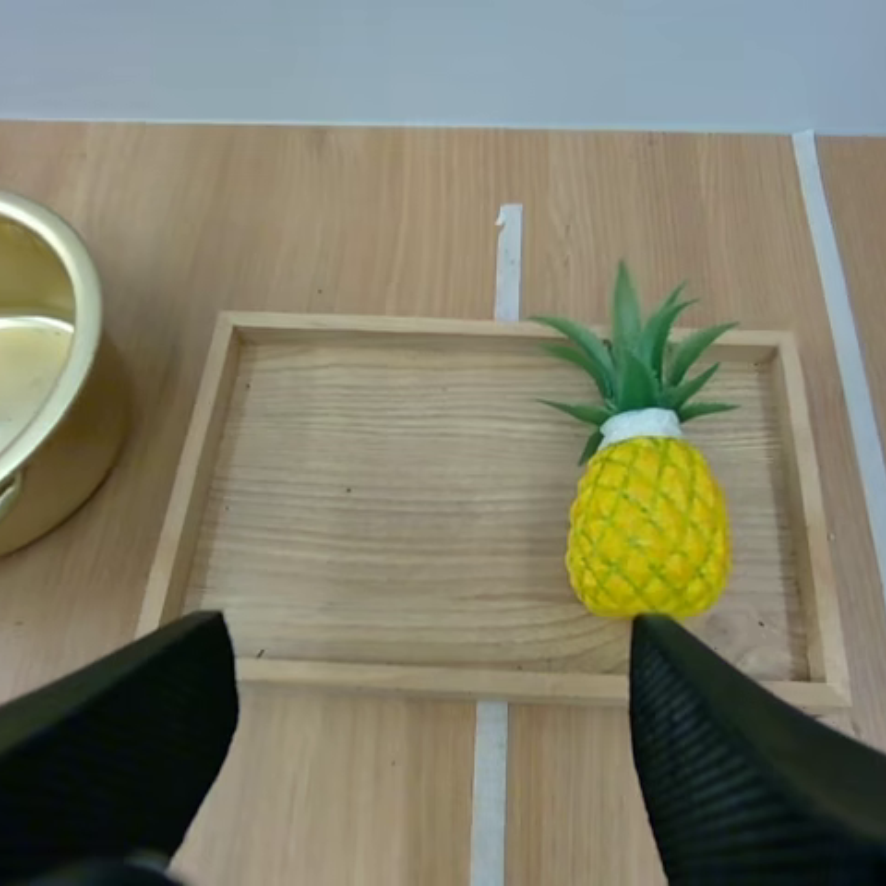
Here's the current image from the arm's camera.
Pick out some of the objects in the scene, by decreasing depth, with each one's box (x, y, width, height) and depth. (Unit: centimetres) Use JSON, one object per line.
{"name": "wooden tray", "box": [138, 314, 711, 398], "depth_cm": 30.0}
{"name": "yellow toy pineapple", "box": [533, 262, 202, 355], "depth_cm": 23.5}

